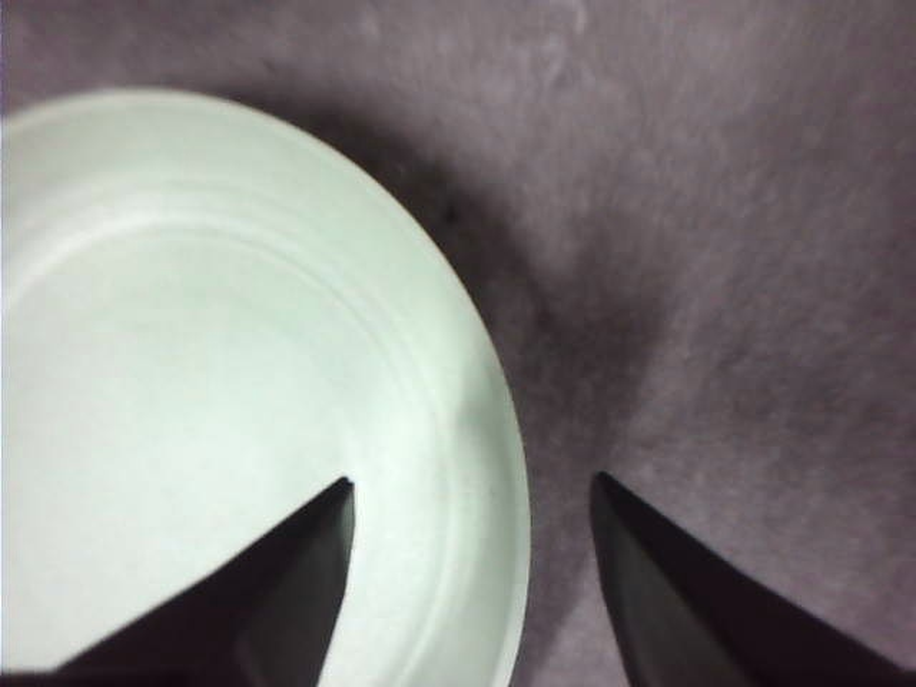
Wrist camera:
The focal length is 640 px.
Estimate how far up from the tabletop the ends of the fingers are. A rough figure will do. around 4 cm
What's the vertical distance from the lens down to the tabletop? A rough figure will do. around 16 cm
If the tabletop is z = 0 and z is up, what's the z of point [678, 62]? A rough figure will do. around 0 cm
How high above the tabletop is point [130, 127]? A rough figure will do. around 2 cm
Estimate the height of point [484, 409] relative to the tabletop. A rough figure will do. around 2 cm
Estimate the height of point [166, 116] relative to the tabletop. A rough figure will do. around 2 cm
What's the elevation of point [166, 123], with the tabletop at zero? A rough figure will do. around 2 cm
